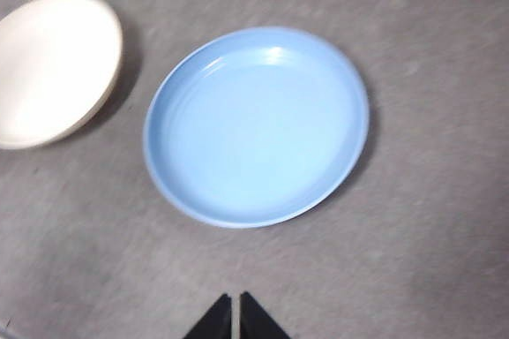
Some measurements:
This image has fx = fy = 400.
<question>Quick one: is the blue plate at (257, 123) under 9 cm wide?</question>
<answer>No</answer>
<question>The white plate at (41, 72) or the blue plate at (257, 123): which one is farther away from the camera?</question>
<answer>Comparing how far the white plate at (41, 72) and the blue plate at (257, 123) are from the camera, the farther is the white plate.</answer>
